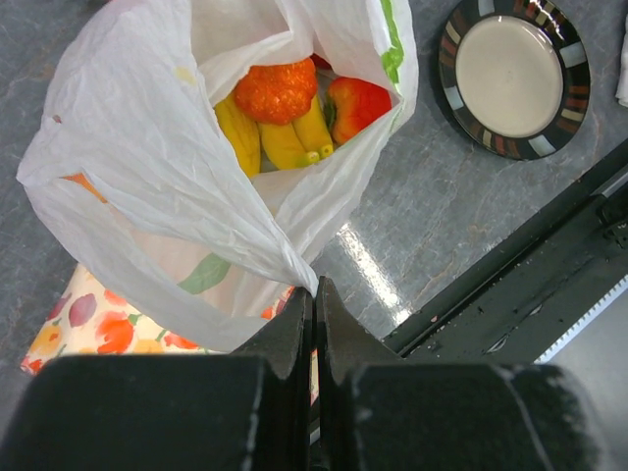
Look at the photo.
Q1. Does point 582,85 lie beyond 0.25m of the camera?
A1. yes

Q2. Which one is closer up, point 577,352 or point 332,255?
A2. point 332,255

Q3. Which one's further back, point 590,201 or point 301,291?
A3. point 590,201

Q4. Which is nearer to the camera, would you say: point 430,200 or point 155,150?
A4. point 155,150

Q5. What distance separates point 301,291 from point 590,201 (m)? Number only.
A5. 0.556

